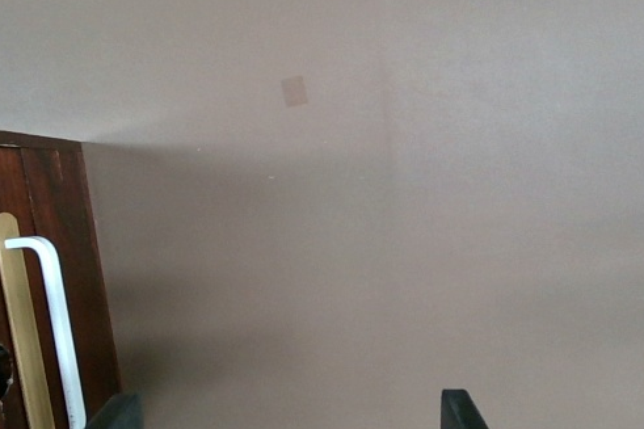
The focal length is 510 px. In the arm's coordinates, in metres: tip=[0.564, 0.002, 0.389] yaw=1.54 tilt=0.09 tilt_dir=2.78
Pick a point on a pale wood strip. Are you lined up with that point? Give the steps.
Pale wood strip: pixel (19, 339)
Going straight down, the gripper lands at: (303, 231)
Offset right in the image ≈ -0.214 m
Offset up in the image ≈ -0.060 m
Image right, in the arm's axes = (cos(yaw), sin(yaw)) = (cos(1.54), sin(1.54)) = (0.031, 1.000)
Image up, in the arm's axes = (-sin(yaw), cos(yaw)) = (-1.000, 0.031)
Move = offset right × image right + offset up × image up = -0.214 × (0.031, 1.000) + (-0.060) × (-1.000, 0.031) = (0.053, -0.216) m
Target = tip + move = (0.564, 0.002) + (0.053, -0.216) = (0.617, -0.214) m
Distance to move = √(0.053² + (-0.216)²) = 0.222 m
Lined up (within 0.02 m)? 0.222 ≥ 0.02, so no
